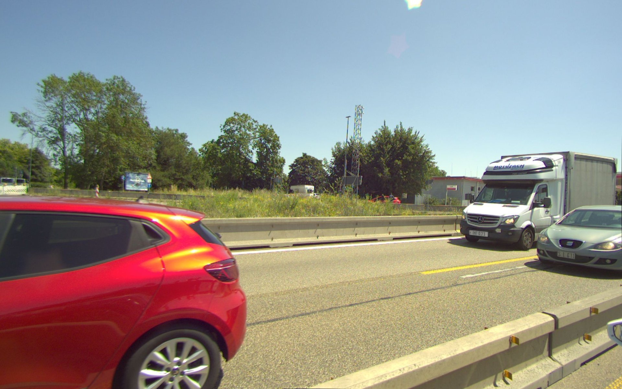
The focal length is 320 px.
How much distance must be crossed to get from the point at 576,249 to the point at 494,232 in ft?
10.1

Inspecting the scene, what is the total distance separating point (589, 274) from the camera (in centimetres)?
658

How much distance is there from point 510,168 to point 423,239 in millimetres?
3961

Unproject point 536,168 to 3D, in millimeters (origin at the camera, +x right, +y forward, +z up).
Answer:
(7233, 10322, 871)

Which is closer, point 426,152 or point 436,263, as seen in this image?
point 436,263

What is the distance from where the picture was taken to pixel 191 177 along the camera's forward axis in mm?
65208

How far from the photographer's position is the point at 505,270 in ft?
22.3

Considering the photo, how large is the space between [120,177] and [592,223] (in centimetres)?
6693

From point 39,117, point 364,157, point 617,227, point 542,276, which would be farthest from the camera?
point 39,117

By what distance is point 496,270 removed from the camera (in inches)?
264

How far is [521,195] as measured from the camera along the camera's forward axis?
12.4 m

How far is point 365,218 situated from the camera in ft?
35.5

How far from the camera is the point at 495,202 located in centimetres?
1091

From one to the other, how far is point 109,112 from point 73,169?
10130 millimetres

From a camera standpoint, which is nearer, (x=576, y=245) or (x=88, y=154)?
(x=576, y=245)

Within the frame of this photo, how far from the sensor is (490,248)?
9507 millimetres

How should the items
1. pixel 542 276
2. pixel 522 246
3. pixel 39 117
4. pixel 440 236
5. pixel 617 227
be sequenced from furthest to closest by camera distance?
pixel 39 117 > pixel 440 236 > pixel 522 246 > pixel 617 227 > pixel 542 276

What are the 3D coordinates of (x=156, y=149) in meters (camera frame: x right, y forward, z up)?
(-33.71, 68.68, 9.76)

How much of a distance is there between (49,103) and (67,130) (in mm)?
4167

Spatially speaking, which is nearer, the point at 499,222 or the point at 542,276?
the point at 542,276

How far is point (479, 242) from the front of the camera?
10495mm

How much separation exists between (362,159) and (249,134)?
87.6ft

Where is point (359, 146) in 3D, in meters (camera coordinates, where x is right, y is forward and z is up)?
(5.70, 39.75, 6.10)
